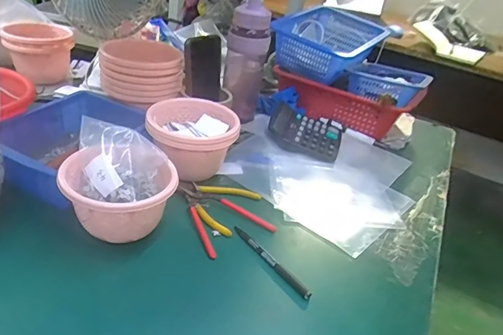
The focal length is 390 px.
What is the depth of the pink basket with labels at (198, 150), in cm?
65.7
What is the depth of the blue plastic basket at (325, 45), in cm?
88.9
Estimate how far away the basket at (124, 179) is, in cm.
52.2
